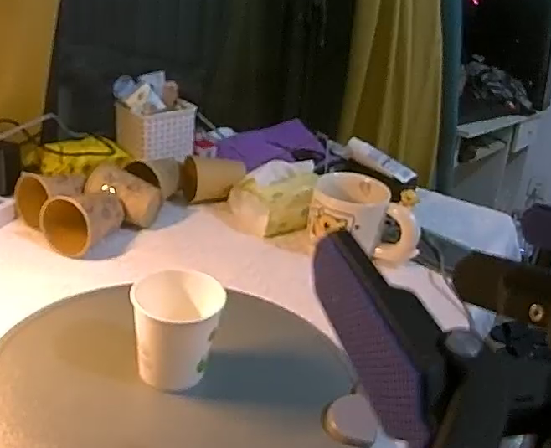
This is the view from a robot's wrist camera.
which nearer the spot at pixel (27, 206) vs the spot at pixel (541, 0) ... The spot at pixel (27, 206).
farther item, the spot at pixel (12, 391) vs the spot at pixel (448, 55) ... The spot at pixel (448, 55).
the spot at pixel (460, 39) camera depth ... 1.323 m.
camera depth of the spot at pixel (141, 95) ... 0.725 m.
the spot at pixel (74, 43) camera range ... 0.830 m.
